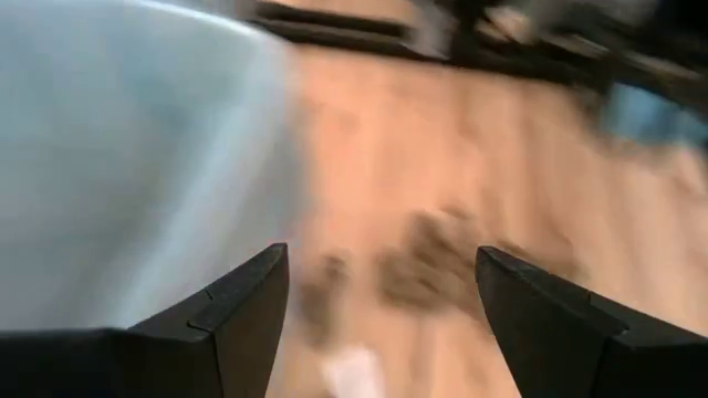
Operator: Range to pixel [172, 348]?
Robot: 4.7cm
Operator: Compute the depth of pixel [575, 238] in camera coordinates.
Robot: 43.8cm
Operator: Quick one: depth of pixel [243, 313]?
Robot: 7.0cm
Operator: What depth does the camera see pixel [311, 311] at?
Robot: 37.8cm
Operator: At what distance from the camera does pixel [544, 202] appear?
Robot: 46.2cm
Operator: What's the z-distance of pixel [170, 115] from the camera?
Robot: 24.7cm
